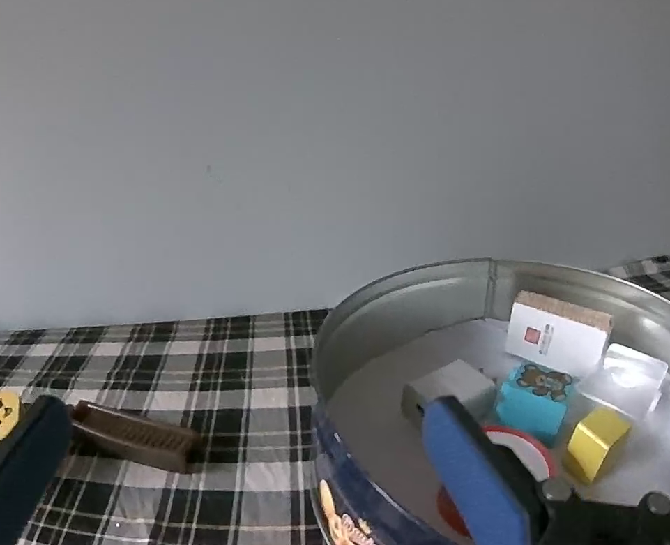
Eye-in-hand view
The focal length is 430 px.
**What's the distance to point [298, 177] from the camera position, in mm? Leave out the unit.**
350

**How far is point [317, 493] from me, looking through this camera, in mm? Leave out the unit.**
181

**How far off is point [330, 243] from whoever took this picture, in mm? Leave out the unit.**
375

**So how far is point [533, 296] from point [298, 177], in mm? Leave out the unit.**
209

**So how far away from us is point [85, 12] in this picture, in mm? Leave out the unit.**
264

